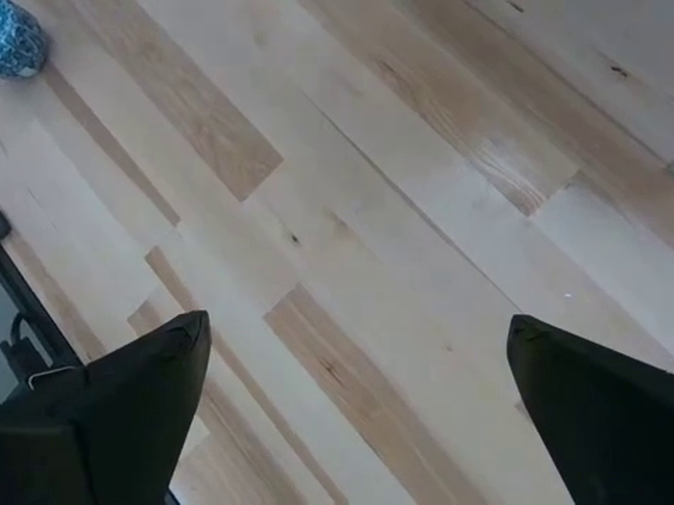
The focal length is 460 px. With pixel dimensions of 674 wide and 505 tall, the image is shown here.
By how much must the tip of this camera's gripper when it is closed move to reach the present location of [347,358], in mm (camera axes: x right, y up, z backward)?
(1, -54, -208)

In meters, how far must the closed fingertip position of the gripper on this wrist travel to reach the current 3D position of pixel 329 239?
0.219

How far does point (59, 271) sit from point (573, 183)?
39.7 centimetres

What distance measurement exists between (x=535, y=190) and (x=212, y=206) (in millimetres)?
229

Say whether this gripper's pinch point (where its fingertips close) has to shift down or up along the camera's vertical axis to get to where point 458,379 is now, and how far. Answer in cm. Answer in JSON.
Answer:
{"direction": "down", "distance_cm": 6.4}

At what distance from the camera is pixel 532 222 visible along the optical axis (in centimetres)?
29.8

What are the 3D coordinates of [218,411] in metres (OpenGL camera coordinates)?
(-0.089, -0.118, -0.334)

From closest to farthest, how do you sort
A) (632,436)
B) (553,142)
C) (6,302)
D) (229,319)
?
(632,436), (553,142), (229,319), (6,302)

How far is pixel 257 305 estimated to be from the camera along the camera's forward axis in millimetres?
334

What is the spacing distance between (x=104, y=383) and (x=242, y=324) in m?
0.272

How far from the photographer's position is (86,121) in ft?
1.244

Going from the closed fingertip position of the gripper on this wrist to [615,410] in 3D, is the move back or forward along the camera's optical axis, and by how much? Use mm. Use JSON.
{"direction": "back", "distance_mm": 34}

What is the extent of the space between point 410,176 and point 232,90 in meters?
0.155

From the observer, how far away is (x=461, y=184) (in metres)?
0.309

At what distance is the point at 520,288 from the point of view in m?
0.296

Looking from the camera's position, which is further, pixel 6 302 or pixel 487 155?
pixel 6 302

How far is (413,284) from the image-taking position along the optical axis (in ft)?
1.020

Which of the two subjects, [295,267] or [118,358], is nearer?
[118,358]

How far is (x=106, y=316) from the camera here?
36.1 cm

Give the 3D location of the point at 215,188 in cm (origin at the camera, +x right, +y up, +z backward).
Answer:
(-9.4, 4.9, -34.8)

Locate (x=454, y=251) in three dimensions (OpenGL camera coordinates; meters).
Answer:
(0.077, 0.000, -0.307)

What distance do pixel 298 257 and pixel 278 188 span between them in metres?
0.053

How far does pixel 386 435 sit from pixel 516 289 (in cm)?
12.9

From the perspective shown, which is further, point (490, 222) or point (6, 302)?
point (6, 302)

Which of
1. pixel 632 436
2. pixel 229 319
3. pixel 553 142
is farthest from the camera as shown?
pixel 229 319

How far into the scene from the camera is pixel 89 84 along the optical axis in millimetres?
381

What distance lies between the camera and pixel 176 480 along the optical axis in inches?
13.29
